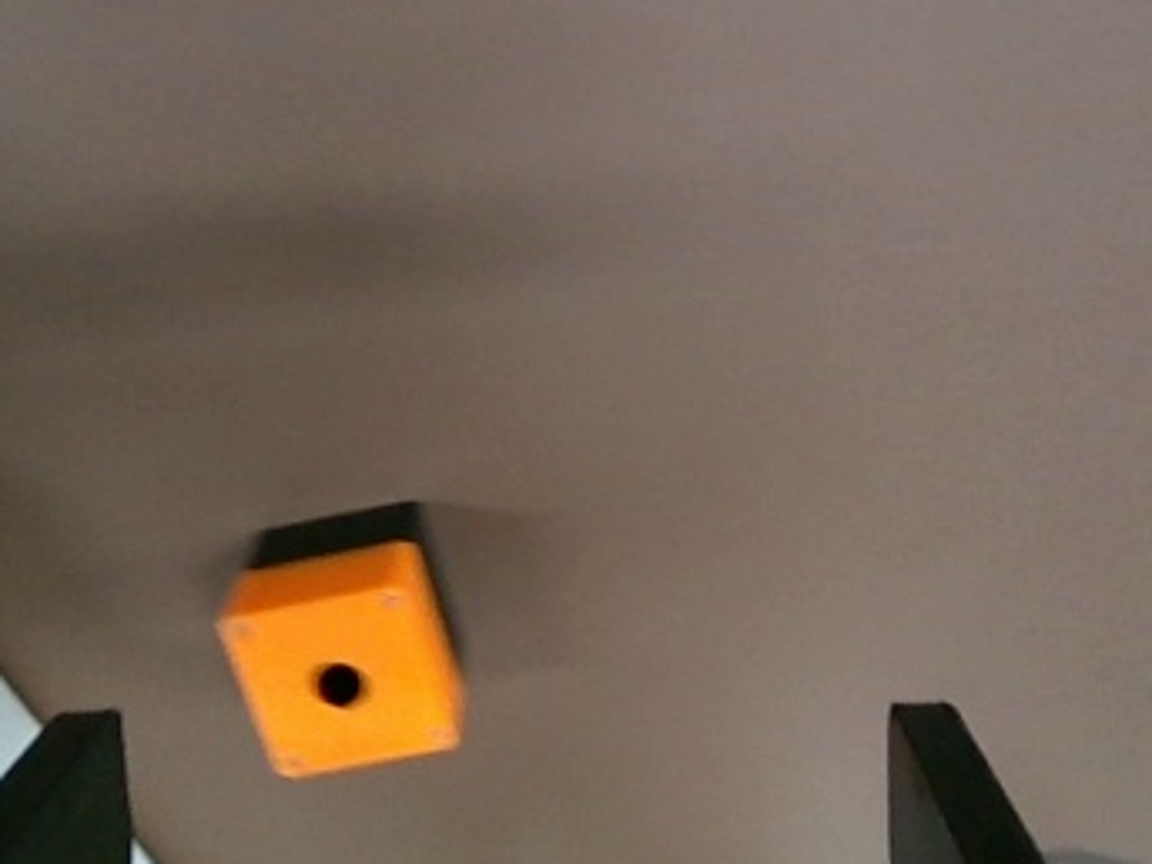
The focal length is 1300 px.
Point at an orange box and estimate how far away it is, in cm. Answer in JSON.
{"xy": [336, 634], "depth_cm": 49.6}
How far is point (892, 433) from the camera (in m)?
0.538
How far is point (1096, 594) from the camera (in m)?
0.568
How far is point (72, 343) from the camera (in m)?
0.518
